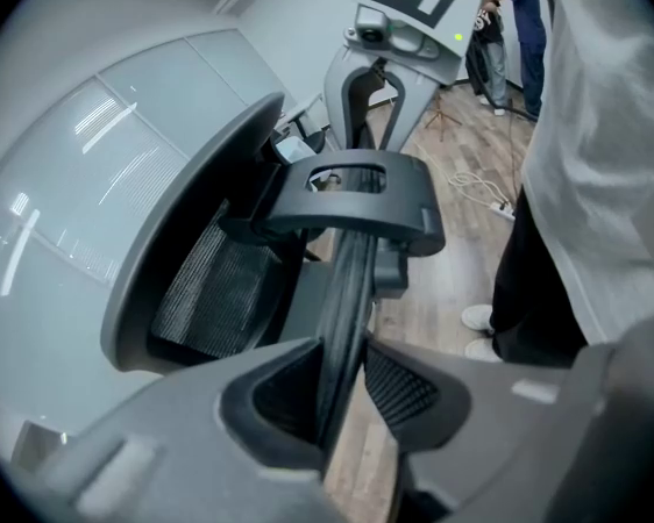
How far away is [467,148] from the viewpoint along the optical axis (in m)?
1.243

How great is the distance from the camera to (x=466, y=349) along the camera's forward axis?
72.4 centimetres

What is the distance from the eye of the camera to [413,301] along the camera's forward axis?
101.4 cm

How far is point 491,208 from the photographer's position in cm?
92.7

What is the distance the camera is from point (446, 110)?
1648 millimetres

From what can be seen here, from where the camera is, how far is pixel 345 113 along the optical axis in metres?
0.137

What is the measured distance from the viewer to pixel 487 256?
0.853 meters

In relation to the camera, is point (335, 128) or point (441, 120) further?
point (441, 120)

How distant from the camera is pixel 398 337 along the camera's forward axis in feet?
3.180

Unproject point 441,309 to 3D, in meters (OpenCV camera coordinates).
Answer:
(0.665, 0.287, 0.897)

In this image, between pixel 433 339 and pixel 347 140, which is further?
pixel 433 339

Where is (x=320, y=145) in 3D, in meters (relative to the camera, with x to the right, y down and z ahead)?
(-0.079, -1.307, 1.758)

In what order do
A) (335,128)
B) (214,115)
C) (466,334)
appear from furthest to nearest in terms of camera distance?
(214,115) > (466,334) > (335,128)

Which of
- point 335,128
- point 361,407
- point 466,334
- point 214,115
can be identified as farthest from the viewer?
point 214,115

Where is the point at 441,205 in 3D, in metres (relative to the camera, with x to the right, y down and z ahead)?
(0.892, -0.437, 1.179)

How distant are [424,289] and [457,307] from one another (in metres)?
0.229

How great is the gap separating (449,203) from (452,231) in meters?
0.266

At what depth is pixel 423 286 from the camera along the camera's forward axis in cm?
102.1

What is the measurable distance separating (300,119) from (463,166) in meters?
1.997

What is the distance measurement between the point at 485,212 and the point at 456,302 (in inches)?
27.59

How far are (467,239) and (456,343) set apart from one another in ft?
2.168

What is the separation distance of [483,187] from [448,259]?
70.9 centimetres
